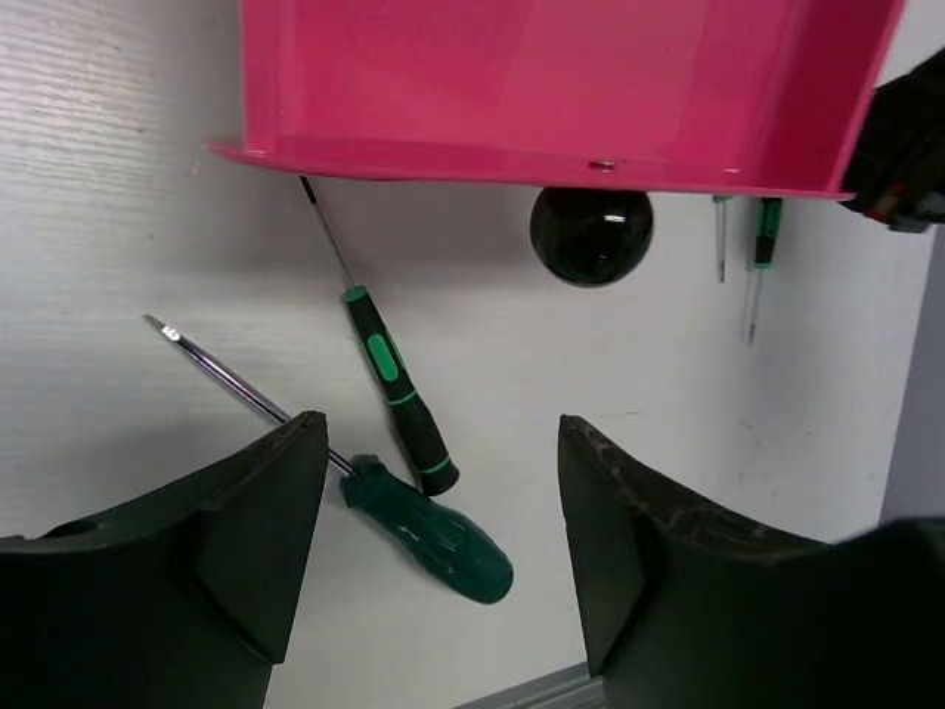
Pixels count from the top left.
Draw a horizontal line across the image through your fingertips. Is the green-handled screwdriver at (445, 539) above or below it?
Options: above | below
below

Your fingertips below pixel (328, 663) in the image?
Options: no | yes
no

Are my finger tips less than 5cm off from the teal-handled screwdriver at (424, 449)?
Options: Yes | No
No

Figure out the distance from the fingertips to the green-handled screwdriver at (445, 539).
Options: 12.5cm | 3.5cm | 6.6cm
12.5cm

